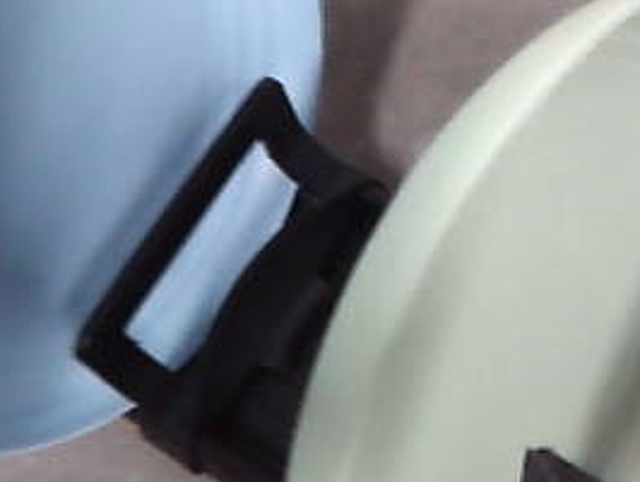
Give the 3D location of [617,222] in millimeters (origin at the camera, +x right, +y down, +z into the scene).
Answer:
(71, -4, 273)

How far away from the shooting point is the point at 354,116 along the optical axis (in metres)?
0.41

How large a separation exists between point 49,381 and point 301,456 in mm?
175

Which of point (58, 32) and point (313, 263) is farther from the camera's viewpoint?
point (313, 263)

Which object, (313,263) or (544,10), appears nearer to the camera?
(313,263)

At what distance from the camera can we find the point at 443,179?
0.605ft

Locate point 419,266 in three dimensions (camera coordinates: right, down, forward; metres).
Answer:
(0.016, 0.004, 0.181)

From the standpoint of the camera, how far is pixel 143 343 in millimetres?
348

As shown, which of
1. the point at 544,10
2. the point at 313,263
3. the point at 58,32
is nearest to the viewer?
the point at 58,32

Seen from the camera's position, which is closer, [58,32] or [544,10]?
[58,32]

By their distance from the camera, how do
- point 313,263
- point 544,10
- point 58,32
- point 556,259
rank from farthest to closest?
point 544,10 → point 313,263 → point 58,32 → point 556,259

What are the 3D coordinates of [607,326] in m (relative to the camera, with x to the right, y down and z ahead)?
(0.072, 0.022, 0.287)

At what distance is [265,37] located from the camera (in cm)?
35.7

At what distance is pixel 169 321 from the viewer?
35.8cm

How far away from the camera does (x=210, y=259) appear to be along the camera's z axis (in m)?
0.37

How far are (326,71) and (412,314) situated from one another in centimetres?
25.0

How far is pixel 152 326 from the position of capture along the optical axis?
0.35 metres

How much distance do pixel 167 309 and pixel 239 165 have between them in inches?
2.19

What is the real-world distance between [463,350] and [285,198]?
160 mm

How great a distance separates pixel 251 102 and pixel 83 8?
0.06 m

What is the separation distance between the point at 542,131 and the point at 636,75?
3.9 centimetres

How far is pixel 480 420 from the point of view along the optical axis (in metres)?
0.25

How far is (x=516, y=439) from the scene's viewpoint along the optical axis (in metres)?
0.27
